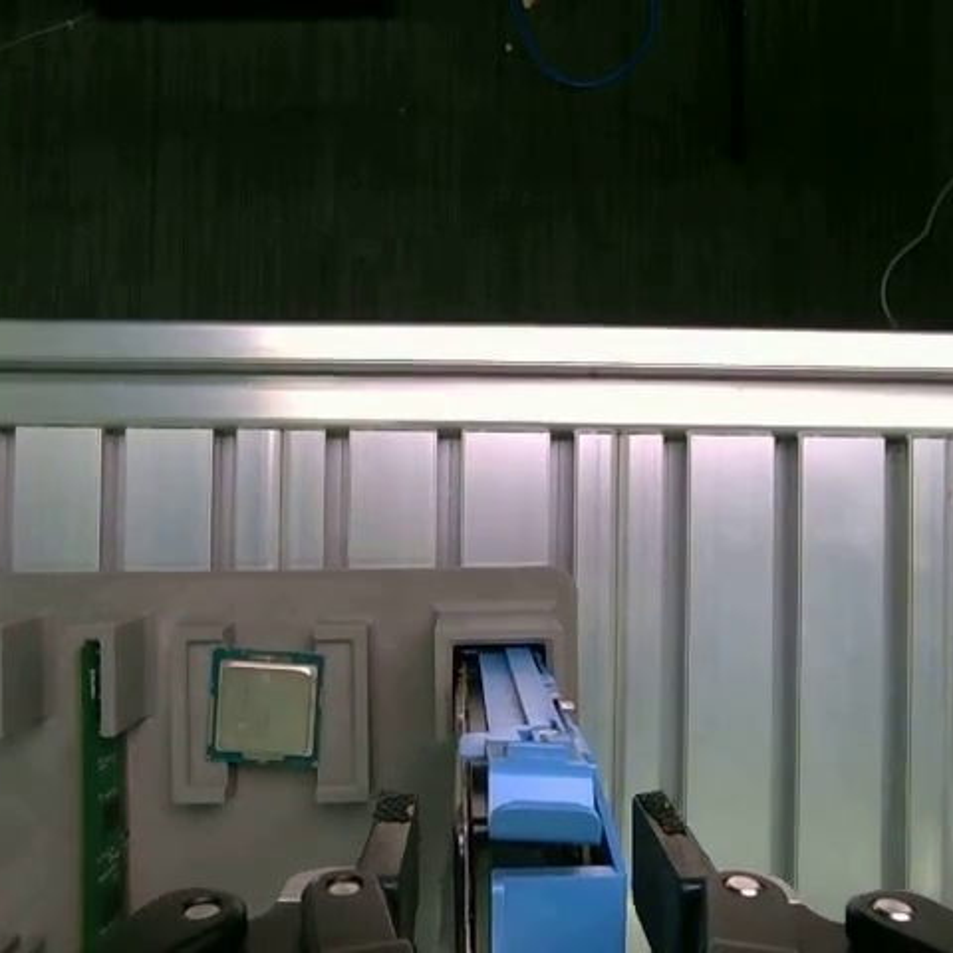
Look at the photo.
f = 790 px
Where in the image do you see the processor, and how far from the camera (in cm)? Answer n/a if you can't see it. (x=263, y=707), 25 centimetres
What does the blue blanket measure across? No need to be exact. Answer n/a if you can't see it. n/a
